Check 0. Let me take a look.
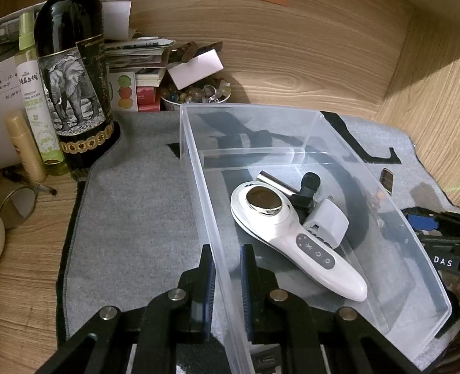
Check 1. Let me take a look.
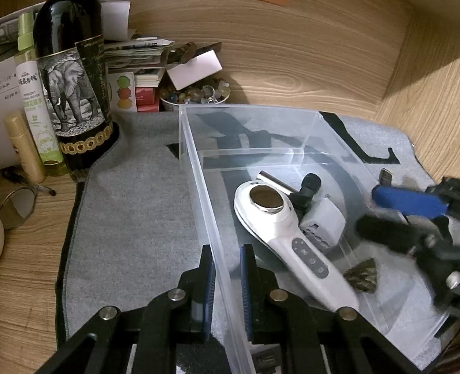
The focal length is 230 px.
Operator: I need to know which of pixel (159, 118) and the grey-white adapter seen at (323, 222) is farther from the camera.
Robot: pixel (159, 118)
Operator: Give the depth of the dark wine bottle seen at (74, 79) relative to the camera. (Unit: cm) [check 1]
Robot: 14.5cm
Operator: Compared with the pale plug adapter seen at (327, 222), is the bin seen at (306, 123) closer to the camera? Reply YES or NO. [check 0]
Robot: NO
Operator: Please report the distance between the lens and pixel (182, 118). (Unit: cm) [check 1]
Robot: 19.1cm
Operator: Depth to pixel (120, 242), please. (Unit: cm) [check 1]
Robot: 17.9cm
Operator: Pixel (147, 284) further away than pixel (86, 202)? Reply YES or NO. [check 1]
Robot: NO
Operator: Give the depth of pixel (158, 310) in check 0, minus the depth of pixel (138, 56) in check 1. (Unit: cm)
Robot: -14.5cm
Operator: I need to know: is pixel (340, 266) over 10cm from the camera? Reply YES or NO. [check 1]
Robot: YES
